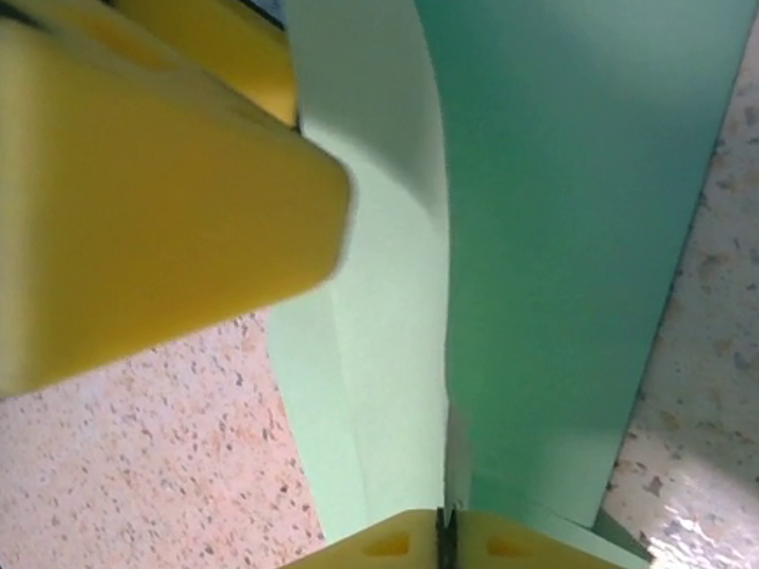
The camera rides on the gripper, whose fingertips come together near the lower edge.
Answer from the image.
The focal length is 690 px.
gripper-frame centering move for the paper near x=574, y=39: right: 2.1 cm and up: 5.9 cm
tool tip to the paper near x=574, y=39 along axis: 5.4 cm
